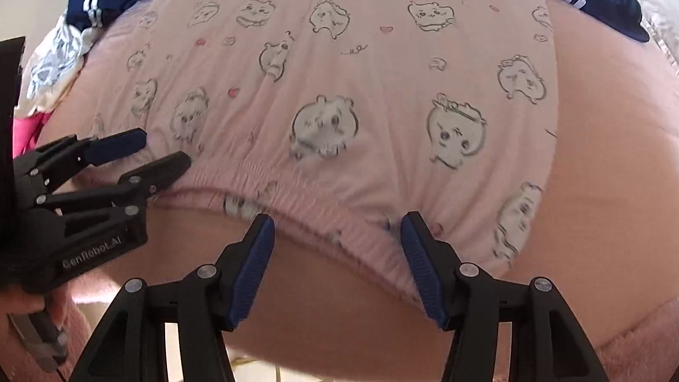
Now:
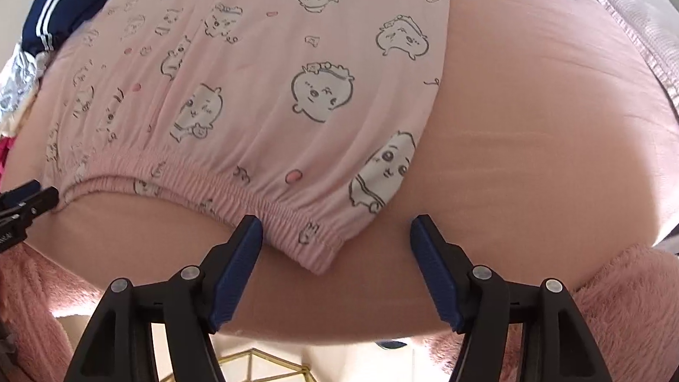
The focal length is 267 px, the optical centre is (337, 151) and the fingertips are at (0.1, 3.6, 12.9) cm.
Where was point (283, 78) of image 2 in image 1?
[416, 103]
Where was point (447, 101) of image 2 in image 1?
[564, 155]
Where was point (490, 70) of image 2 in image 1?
[591, 123]
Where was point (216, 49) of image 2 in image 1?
[329, 54]
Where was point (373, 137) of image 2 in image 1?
[505, 187]
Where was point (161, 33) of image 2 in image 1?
[246, 25]
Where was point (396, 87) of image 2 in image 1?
[522, 135]
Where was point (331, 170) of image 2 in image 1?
[466, 221]
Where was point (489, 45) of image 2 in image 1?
[589, 96]
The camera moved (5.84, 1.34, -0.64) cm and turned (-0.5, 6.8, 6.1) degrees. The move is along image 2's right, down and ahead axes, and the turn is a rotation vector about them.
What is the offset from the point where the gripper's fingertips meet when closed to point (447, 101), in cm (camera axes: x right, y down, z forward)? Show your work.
Same point in image 1: (564, 155)
Lens distortion: too large to triangulate
Depth: about 14.3 cm
Right of the camera: about 6.4 cm
Down from the camera: about -2.9 cm
From the fingertips = (right, down, depth) - fingertips = (6.4, -2.9, 14.3) - (0.1, 3.6, 12.9) = (6.3, -6.5, 1.4) cm
Between the fingers? no
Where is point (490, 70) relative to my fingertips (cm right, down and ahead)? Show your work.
Same point in image 1: (591, 123)
Lens distortion: too large to triangulate
Depth: about 15.0 cm
Right of the camera: about 10.1 cm
Down from the camera: about -5.4 cm
From the fingertips = (right, down, depth) - fingertips = (10.1, -5.4, 15.0) - (0.1, 3.6, 12.9) = (10.0, -9.0, 2.1) cm
Between the fingers? no
